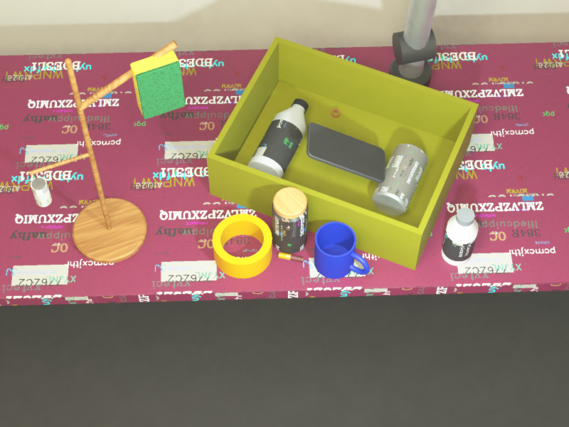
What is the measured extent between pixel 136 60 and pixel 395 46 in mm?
513

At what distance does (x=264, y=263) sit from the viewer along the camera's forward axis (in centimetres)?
202.2

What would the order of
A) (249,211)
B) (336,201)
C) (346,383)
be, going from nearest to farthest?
(336,201)
(249,211)
(346,383)

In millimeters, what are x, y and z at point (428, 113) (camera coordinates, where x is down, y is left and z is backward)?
(-186, -267, -2147)

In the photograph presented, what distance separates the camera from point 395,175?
206.2 cm

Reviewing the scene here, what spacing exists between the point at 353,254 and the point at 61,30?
91.1cm

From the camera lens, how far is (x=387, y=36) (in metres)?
2.535

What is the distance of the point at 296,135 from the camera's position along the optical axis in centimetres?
212.6

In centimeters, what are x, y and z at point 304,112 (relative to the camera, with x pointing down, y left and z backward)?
(-19.0, -3.8, -218.4)

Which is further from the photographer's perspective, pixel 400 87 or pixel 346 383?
pixel 346 383

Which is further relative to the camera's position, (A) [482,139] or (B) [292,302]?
(B) [292,302]

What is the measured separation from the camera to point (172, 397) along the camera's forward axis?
9.259ft

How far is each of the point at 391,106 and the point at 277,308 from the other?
0.921 metres

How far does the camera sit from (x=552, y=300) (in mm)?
2963

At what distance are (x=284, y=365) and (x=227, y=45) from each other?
2.697ft

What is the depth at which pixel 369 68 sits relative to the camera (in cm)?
212.6

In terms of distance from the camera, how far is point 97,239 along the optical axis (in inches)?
80.93
